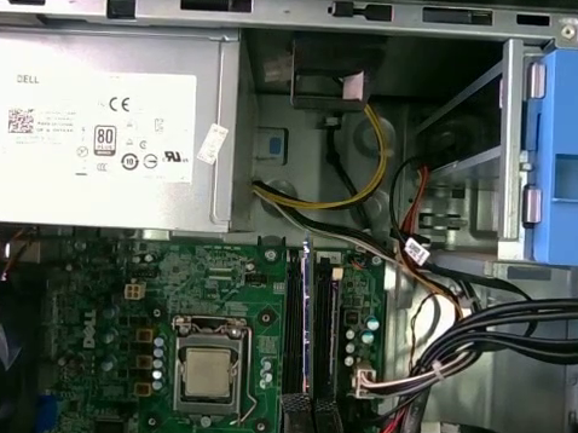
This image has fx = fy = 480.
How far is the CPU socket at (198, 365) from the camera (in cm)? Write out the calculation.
True size ≈ 4.4 cm
Opposite edges: (176, 365), (241, 366)
Size in the image = √((241 − 176)² + (366 − 365)²) = 65 px
Depth = focal length × true size / size in the image = 480 × 4.4 / 65 = 32.5 cm
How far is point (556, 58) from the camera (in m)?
0.178
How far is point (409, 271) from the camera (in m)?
0.309
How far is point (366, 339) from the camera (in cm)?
32.1
